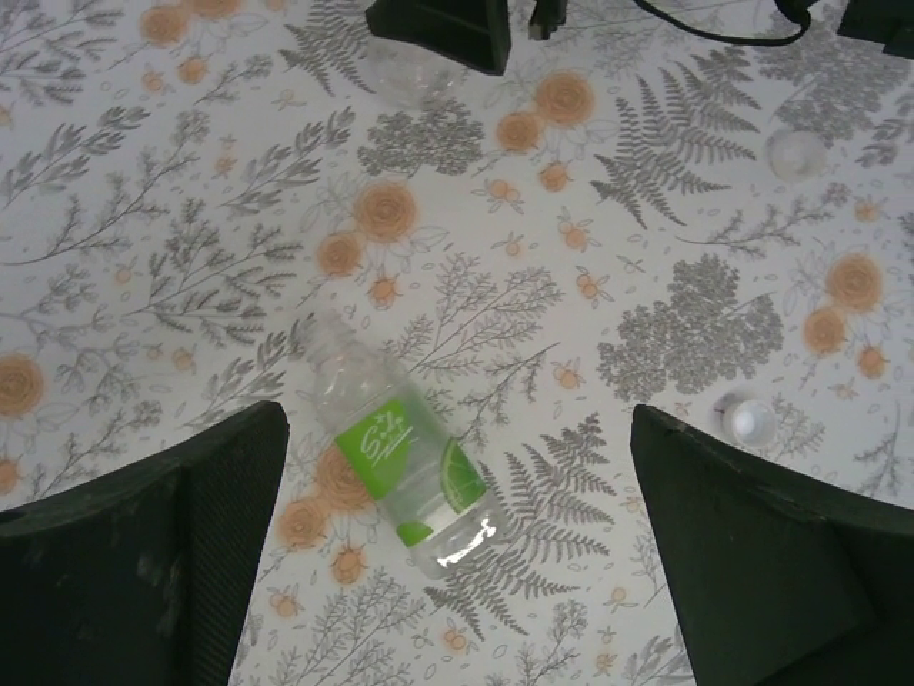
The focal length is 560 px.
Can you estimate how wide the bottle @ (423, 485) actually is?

0.052 metres

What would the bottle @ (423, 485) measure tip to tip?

0.177 metres

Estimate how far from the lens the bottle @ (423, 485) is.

0.300 metres

